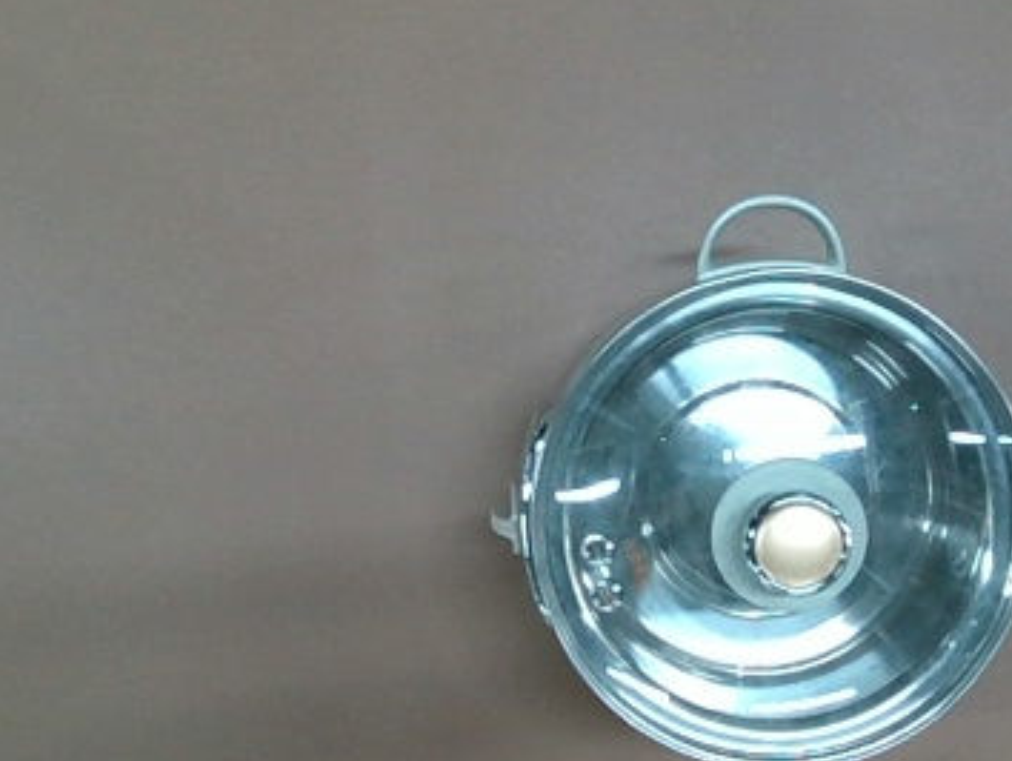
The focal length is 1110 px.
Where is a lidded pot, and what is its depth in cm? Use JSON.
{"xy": [779, 536], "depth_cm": 47.1}
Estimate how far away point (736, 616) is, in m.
0.61
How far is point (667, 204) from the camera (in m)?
0.64
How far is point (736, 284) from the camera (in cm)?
52.5
